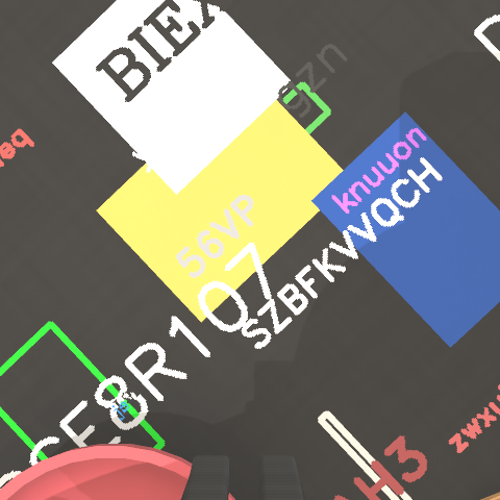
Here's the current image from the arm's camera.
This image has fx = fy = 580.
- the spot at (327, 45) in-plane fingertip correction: right by 2.4 cm and up by 10.8 cm
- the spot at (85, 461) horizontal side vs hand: left
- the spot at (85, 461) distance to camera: 15.3 cm
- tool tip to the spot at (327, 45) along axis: 3.6 cm
